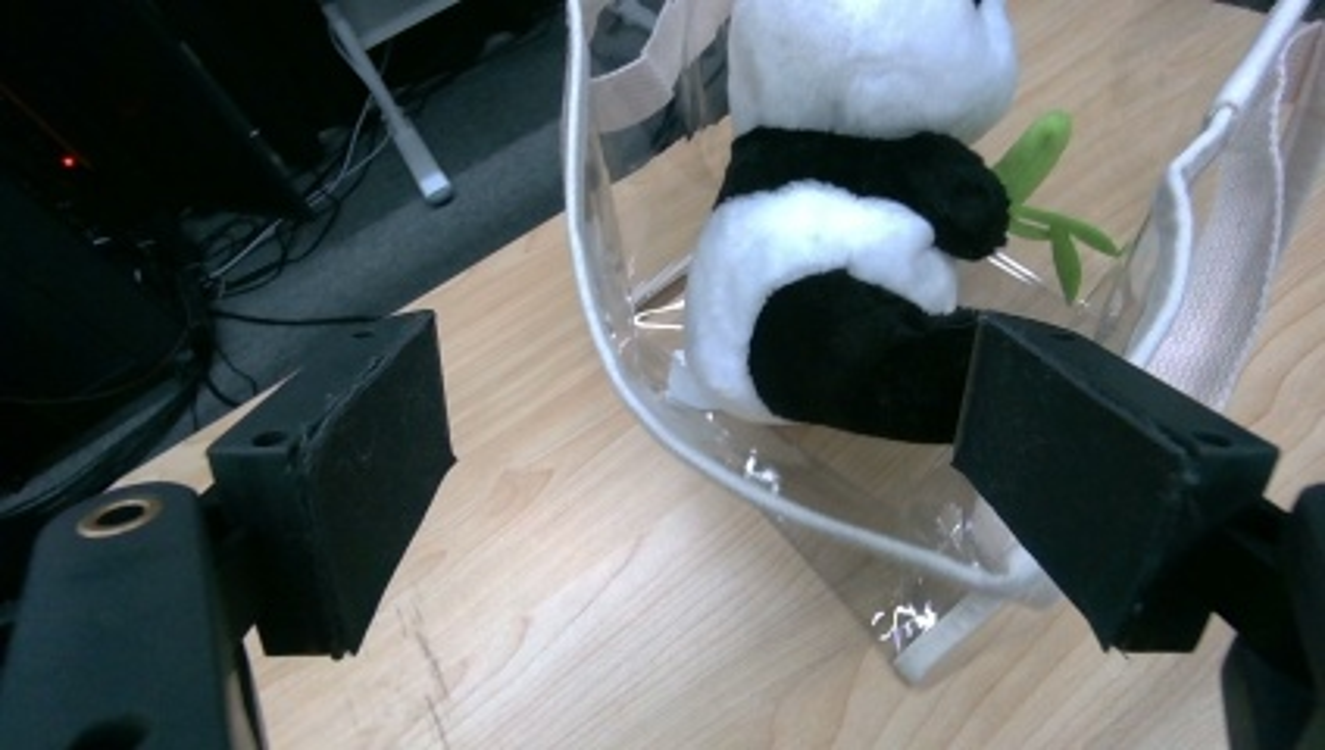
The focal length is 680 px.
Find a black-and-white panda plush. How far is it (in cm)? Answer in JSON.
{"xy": [870, 82], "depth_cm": 21.6}
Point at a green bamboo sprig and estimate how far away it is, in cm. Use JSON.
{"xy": [1029, 164], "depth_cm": 23.9}
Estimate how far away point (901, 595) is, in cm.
28.0
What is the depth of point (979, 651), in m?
0.262
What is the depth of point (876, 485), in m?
0.310
